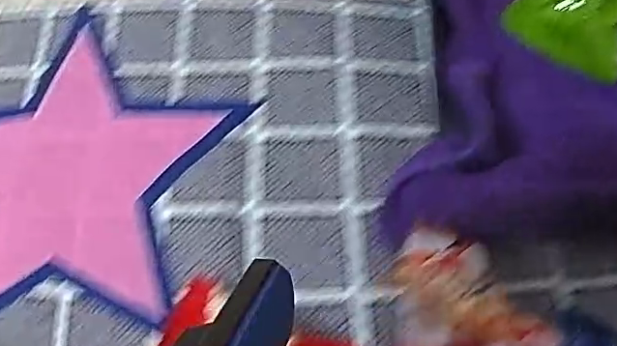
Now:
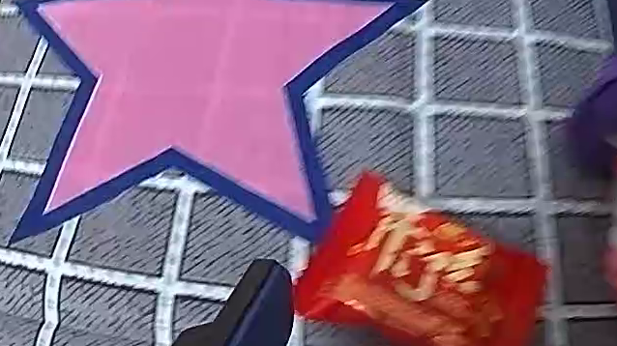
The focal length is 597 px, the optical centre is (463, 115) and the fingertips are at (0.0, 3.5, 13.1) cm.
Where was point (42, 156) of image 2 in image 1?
out of view
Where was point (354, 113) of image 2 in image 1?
[194, 221]
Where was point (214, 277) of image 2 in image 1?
out of view
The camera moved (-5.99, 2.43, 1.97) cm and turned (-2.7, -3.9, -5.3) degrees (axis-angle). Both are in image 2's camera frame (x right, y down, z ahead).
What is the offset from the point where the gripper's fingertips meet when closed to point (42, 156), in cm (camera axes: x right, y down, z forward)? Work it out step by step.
Match in image 1: out of view, so can't triangulate
Depth ≈ 18.5 cm
Right of the camera ≈ -16.0 cm
Down from the camera ≈ 1.5 cm
From the fingertips = (right, down, depth) - fingertips = (-16.0, 1.5, 18.5) - (0.0, 3.5, 13.1) = (-16.0, -2.0, 5.4) cm
Between the fingers? no
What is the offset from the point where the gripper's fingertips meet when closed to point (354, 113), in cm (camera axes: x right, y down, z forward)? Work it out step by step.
Match in image 1: (194, 221)
Lens distortion: too large to triangulate
Depth ≈ 22.0 cm
Right of the camera = (x - centre x) * depth / focal length = (354 - 463) * 22.0 / 597 = -4.0 cm
Down from the camera = (y - centre y) * depth / focal length = (113 - 115) * 22.0 / 597 = -0.1 cm
From the fingertips = (right, down, depth) - fingertips = (-4.0, -0.1, 22.0) - (0.0, 3.5, 13.1) = (-4.0, -3.6, 8.9) cm
Between the fingers? no
